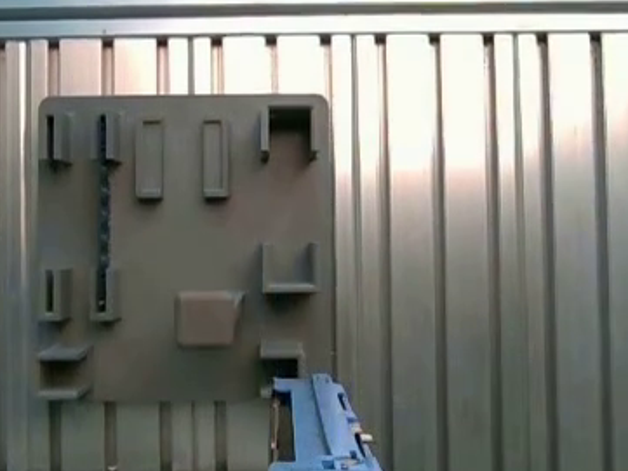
Estimate the real-world distance between pixel (42, 230) and pixel (308, 350). (in cm)
Answer:
20.7 centimeters
Depth of pixel (207, 188) from the viewer in cm?
Answer:
47.6 centimeters
Along the viewing direction, how far away is pixel (133, 40) in cm?
Answer:
49.3 centimeters
i need the depth for pixel (42, 230)
(in cm)
Answer:
47.9 centimeters
how far away is pixel (232, 464) from the camera in this shot
(in cm)
Answer:
48.7 centimeters
Let me know the depth of pixel (131, 230). (in cm)
Answer:
47.9 centimeters
